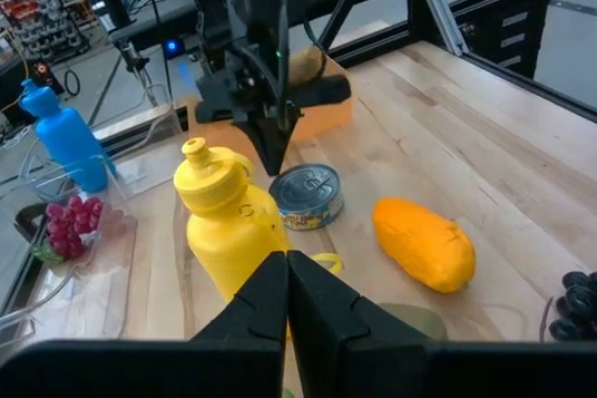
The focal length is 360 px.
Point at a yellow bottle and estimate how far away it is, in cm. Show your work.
Location: (234, 226)
Endpoints: (187, 234), (261, 188)
Size in pixels = √((261 - 187)² + (234 - 188)²) = 87 px
True size ≈ 6.4 cm
Depth = focal length × true size / size in pixels = 360 × 6.4 / 87 = 26.5 cm
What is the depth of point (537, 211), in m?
0.339
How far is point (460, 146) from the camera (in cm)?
43.8
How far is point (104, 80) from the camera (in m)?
4.382
